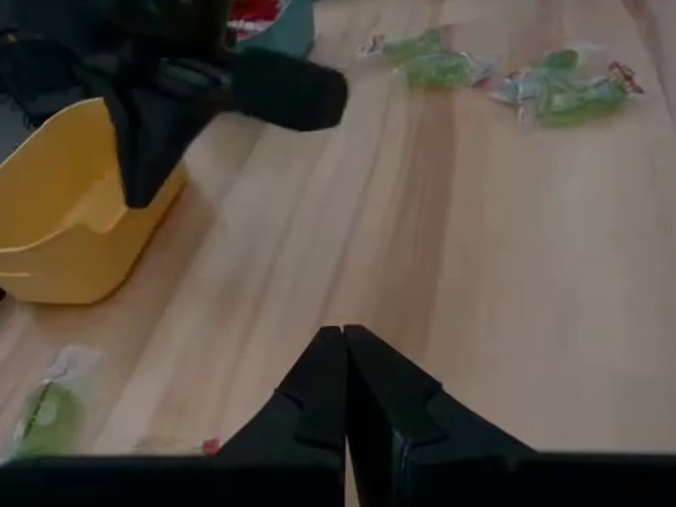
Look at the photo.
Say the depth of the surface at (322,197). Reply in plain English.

Looks like 30.5 cm.

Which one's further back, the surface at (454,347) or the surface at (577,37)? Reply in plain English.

The surface at (577,37) is the farther one.

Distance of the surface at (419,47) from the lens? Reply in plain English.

40.7 cm.

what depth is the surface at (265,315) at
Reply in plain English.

Close to 24.8 cm.

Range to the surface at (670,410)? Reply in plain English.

Its depth is about 18.1 cm.

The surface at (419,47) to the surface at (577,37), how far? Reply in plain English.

Roughly 11.2 cm in a straight line.

